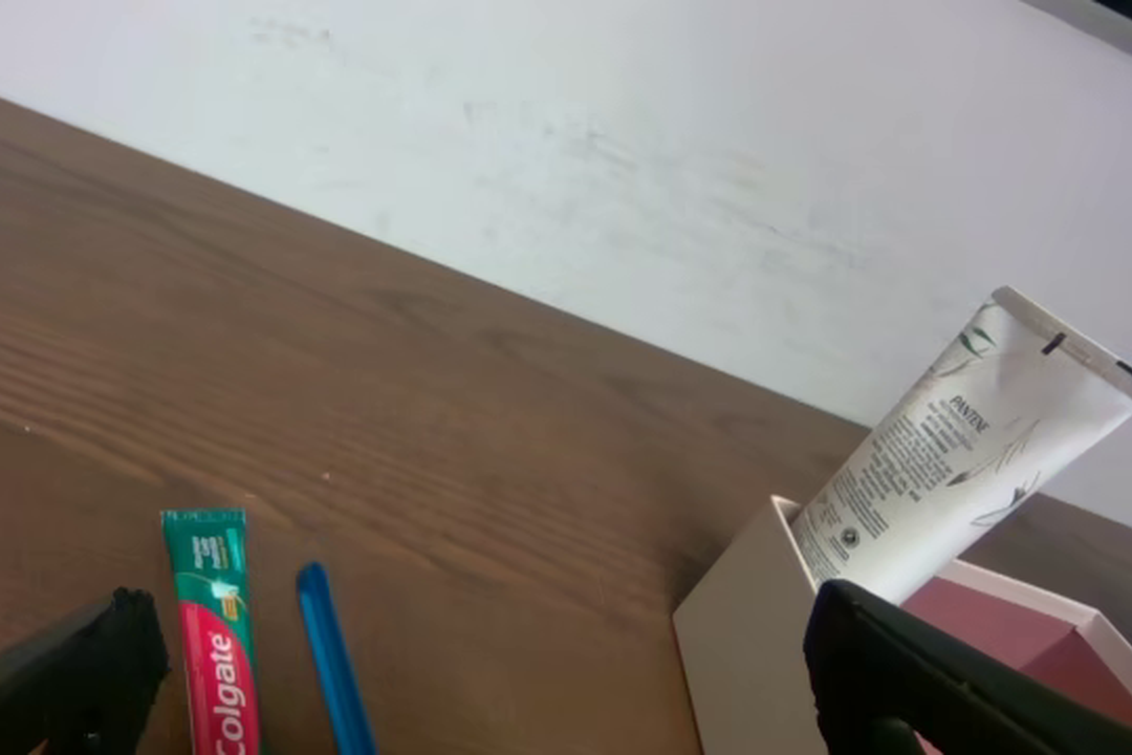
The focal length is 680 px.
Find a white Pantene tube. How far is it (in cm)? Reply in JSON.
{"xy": [1019, 397], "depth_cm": 24.1}
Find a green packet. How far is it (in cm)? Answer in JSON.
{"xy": [204, 533], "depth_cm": 28.3}
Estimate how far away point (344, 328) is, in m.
0.47
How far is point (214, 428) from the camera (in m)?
0.35
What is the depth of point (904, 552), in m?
0.27
